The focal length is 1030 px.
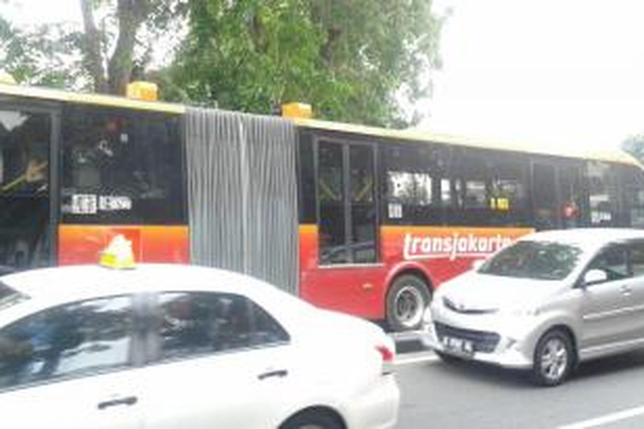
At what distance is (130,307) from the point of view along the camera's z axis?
563cm

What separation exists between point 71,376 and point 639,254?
25.7ft

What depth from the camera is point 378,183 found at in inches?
541

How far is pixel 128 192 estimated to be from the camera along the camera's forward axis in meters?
11.1

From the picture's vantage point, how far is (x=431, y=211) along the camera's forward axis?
14.5m

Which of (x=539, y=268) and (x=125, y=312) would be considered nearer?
(x=125, y=312)

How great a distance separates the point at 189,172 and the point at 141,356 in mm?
6379

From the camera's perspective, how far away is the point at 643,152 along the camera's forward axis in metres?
56.8

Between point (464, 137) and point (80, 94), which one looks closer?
point (80, 94)

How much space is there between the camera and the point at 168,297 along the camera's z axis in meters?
5.80

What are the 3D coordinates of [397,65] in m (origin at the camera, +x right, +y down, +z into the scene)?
(1.54, -3.05, 21.08)

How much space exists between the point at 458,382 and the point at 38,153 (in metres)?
4.77

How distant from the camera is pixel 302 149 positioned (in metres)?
13.0

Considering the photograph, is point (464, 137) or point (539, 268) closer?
point (539, 268)

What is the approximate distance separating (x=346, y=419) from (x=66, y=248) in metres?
5.09

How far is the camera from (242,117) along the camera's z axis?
490 inches

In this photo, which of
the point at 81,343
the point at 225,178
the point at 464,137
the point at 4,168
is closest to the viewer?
the point at 81,343

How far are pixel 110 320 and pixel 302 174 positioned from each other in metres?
7.55

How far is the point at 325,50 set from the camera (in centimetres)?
2033

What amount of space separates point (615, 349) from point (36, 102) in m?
6.47

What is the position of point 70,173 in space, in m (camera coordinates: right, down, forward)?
(-2.56, -0.42, 10.55)

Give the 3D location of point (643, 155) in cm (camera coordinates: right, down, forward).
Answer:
(1771, -327, 5703)

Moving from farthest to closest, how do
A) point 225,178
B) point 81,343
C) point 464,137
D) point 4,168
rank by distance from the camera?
point 464,137
point 225,178
point 4,168
point 81,343
